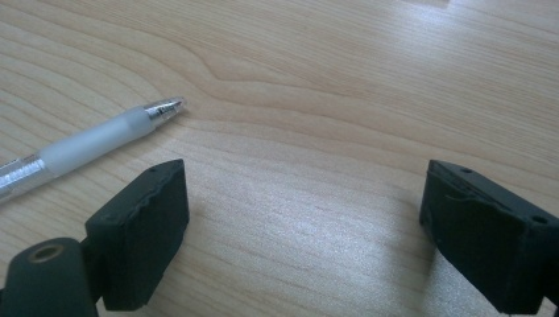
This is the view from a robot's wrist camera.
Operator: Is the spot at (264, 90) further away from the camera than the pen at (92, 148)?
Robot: yes
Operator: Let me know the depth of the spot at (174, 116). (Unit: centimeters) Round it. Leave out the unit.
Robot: 12
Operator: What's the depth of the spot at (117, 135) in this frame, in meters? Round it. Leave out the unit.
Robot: 0.11
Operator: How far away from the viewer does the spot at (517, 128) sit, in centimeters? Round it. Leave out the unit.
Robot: 12
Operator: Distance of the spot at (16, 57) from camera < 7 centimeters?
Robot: no
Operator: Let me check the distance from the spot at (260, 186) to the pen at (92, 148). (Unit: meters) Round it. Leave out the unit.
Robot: 0.06
